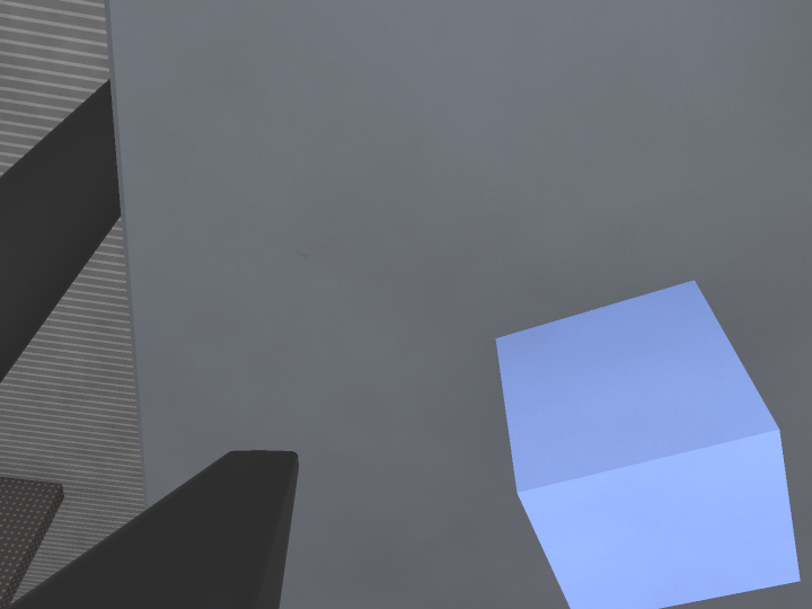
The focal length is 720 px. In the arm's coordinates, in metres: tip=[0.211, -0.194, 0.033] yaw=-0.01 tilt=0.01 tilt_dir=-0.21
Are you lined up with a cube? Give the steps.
Cube: at (646, 456)
Going straight down, the gripper lands at: (537, 118)
Offset right in the picture ≈ 0.025 m
Offset up in the picture ≈ -0.057 m
Picture right, in the arm's axes = (cos(yaw), sin(yaw)) = (cos(-0.01), sin(-0.01)) = (1.000, -0.010)
Picture up, in the arm's axes = (-sin(yaw), cos(yaw)) = (0.010, 1.000)
Move = offset right * picture right + offset up * picture up = 0.025 * (1.000, -0.010) + (-0.057) * (0.010, 1.000) = (0.024, -0.057) m
Target = tip + move = (0.211, -0.194) + (0.024, -0.057) = (0.235, -0.251) m
Length of the move = sqrt(0.024^2 + (-0.057)^2) = 0.062 m
Lined up (within 0.02 m)? 0.062 >= 0.02, so no
